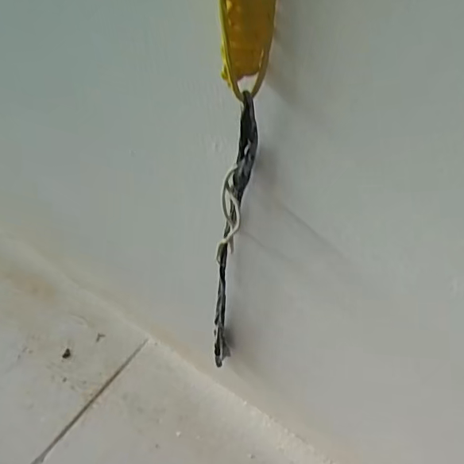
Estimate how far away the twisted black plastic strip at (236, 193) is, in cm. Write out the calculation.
Endpoints: (252, 99), (214, 352)
Actual span ≈ 20.4 cm
Apparent span = sqrt((252 - 214)^2 + (352 - 99)^2) = 256 px
Focal length ≈ 490 px
Distance = focal length * actual span / apparent span = 490 * 20.4 / 256 = 39.0 cm
